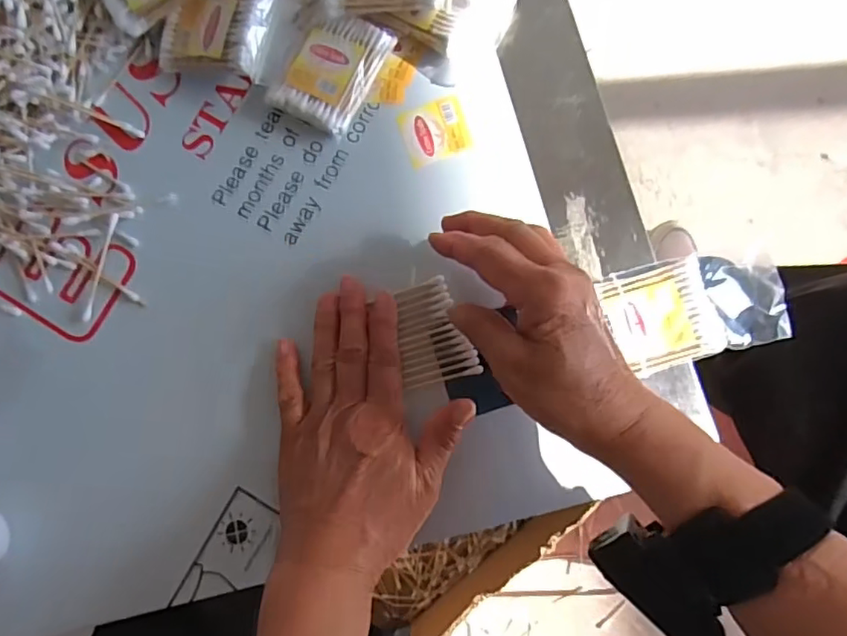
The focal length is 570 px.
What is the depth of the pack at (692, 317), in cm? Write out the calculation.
Endpoints: (609, 330), (782, 281)
Physical size ≈ 10.8 cm
Apparent size = √((782 - 609)² + (330 - 281)²) = 180 px
Depth = focal length · physical size / apparent size = 570 · 10.8 / 180 = 34.2 cm
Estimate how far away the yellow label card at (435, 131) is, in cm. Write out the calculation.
Endpoints: (404, 141), (466, 119)
Physical size ≈ 4.4 cm
Apparent size = √((466 - 404)² + (141 - 119)²) = 66 px
Depth = focal length · physical size / apparent size = 570 · 4.4 / 66 = 38.0 cm
